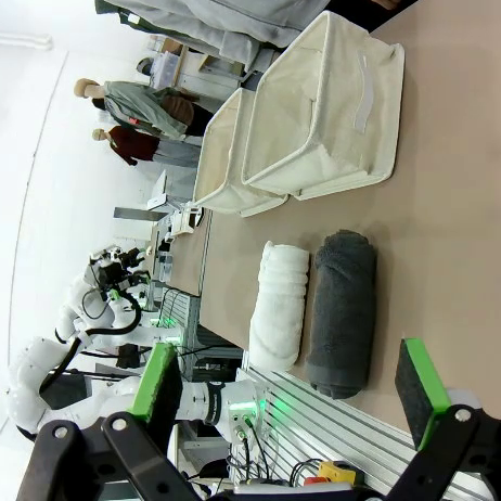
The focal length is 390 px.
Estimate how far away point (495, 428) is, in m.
0.092
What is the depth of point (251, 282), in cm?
90.7
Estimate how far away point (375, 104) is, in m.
0.514
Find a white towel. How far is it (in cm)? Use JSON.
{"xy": [279, 310], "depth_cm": 62.5}
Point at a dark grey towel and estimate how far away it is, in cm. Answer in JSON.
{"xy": [336, 365], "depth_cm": 46.1}
